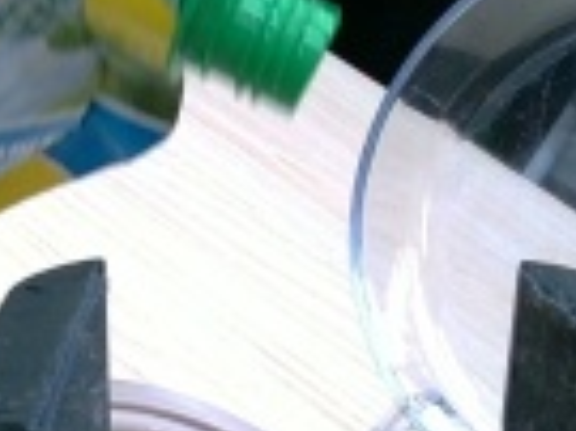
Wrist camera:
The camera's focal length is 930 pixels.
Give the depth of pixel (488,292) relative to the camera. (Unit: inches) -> Approx. 5.8 in.
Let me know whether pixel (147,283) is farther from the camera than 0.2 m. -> Yep.
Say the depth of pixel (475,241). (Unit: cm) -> Approx. 14.8 cm.
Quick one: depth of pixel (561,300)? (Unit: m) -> Approx. 0.093 m.
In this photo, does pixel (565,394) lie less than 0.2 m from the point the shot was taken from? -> Yep.
